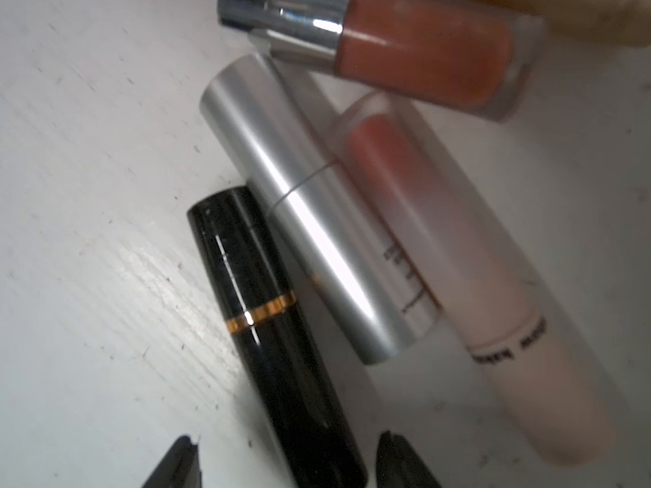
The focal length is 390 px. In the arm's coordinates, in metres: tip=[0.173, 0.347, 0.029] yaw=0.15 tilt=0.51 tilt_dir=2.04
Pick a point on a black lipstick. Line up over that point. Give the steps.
Black lipstick: at (270, 348)
Going straight down, the gripper lands at: (287, 453)
Offset right in the image ≈ -0.005 m
Offset up in the image ≈ 0.024 m
Image right, in the arm's axes = (cos(yaw), sin(yaw)) = (cos(0.15), sin(0.15)) = (0.989, 0.149)
Image up, in the arm's axes = (-sin(yaw), cos(yaw)) = (-0.149, 0.989)
Move = offset right * image right + offset up * image up = -0.005 * (0.989, 0.149) + 0.024 * (-0.149, 0.989) = (-0.009, 0.023) m
Goal = tip + move = (0.173, 0.347) + (-0.009, 0.023) = (0.164, 0.370) m
Length of the move = sqrt((-0.009)^2 + 0.023^2) = 0.025 m
Already lined up (within 0.02 m)? 0.025 >= 0.02, so no
